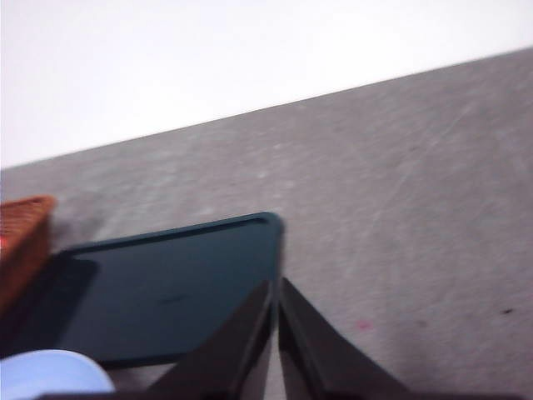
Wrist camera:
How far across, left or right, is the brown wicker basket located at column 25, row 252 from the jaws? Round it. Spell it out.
left: twenty-six centimetres
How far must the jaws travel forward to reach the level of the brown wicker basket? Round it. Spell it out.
twenty-four centimetres
